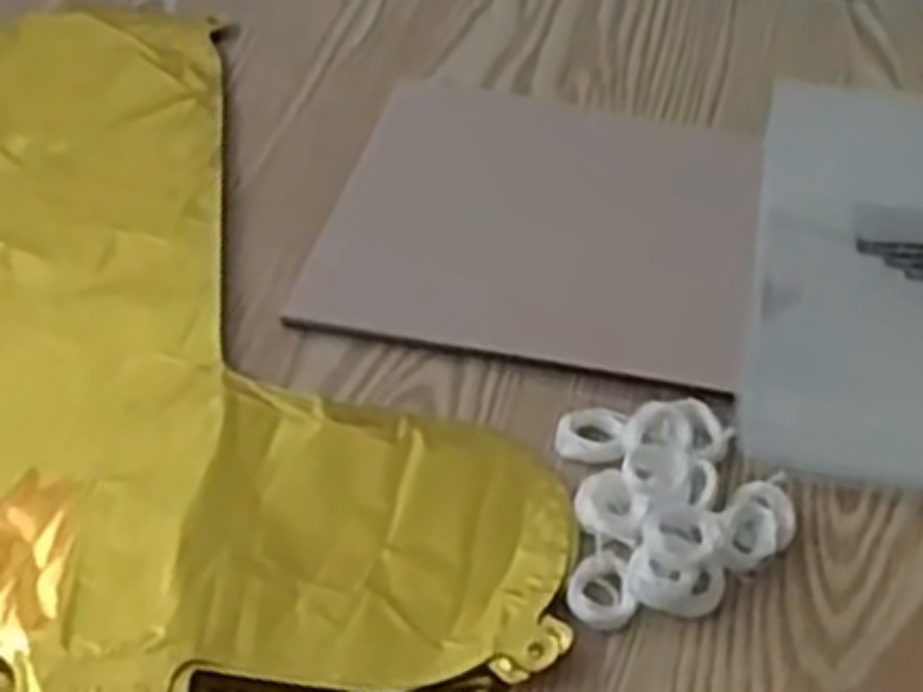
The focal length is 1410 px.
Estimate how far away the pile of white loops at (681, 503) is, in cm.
50.3
